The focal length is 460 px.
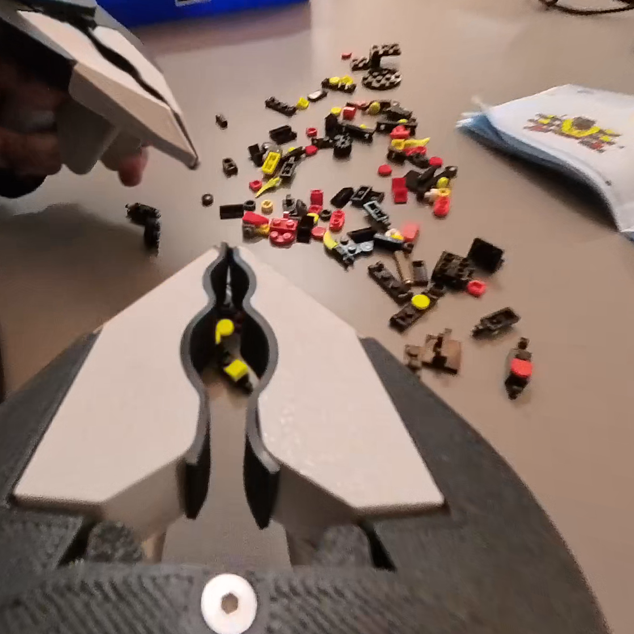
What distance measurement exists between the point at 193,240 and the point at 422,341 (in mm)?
145

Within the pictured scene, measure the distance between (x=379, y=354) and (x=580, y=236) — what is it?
23.5cm

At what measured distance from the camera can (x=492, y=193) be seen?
305 millimetres

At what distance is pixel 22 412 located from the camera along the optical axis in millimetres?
70

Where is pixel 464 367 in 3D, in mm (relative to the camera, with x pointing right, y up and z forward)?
(65, -22, 230)

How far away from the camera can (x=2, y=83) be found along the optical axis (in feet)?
0.685

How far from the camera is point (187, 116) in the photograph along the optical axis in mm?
361

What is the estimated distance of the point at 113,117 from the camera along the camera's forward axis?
7.41 inches

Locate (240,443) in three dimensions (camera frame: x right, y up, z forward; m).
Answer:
(-0.035, -0.055, 0.202)

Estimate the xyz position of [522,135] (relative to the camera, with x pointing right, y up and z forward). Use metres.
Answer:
(0.126, 0.118, 0.316)

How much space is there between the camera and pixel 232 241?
10.80 inches

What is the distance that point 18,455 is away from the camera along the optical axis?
6.4cm

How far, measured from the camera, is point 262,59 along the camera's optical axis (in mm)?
420

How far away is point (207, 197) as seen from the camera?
0.292m
